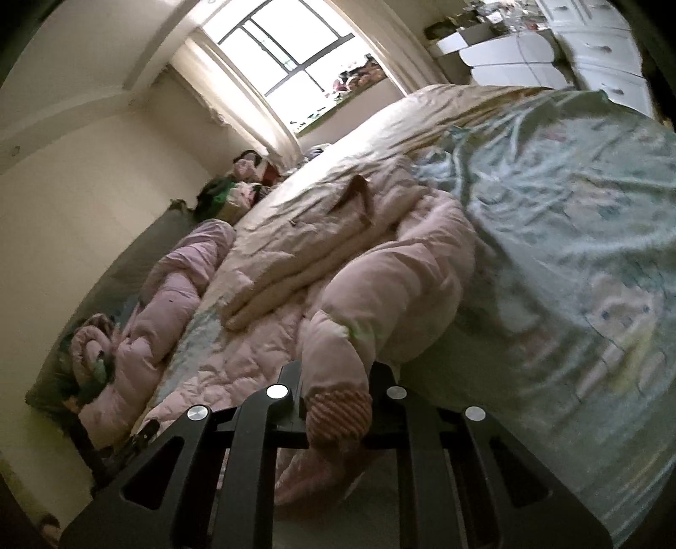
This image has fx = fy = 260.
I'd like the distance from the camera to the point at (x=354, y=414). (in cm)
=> Roughly 6.5 cm
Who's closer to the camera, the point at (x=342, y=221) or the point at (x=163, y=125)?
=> The point at (x=342, y=221)
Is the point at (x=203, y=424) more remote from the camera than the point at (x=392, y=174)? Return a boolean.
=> False
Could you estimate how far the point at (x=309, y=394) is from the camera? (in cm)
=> Roughly 7.1 cm
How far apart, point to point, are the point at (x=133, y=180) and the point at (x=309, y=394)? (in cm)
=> Roughly 284.4 cm
